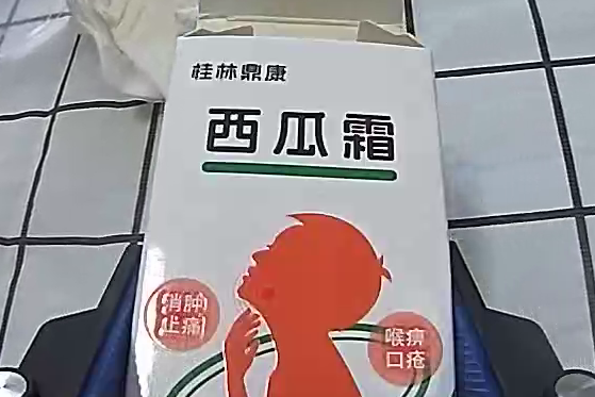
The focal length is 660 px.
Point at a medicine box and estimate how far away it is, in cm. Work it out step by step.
Pixel: (291, 324)
Endpoints: (139, 281), (449, 292)
Apparent size = sqrt((449 - 139)^2 + (292 - 281)^2) = 310 px
True size: about 4.9 cm
Distance = focal length * true size / apparent size = 660 * 4.9 / 310 = 10.4 cm
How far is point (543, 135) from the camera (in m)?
0.17
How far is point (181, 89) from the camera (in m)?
0.12
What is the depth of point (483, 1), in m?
0.20
